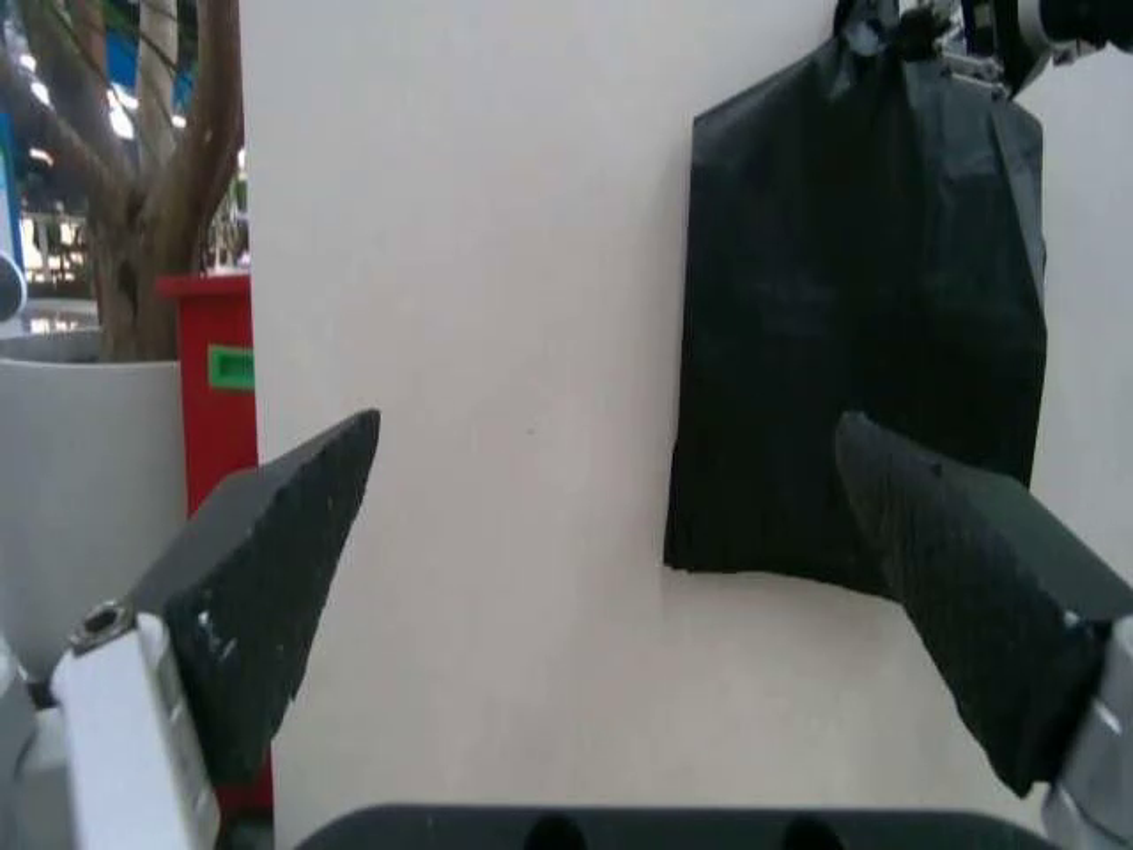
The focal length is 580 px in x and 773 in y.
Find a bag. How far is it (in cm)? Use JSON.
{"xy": [868, 261], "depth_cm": 49.8}
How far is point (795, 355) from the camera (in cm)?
51.6
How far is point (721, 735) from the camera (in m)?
0.62
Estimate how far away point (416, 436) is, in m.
0.57
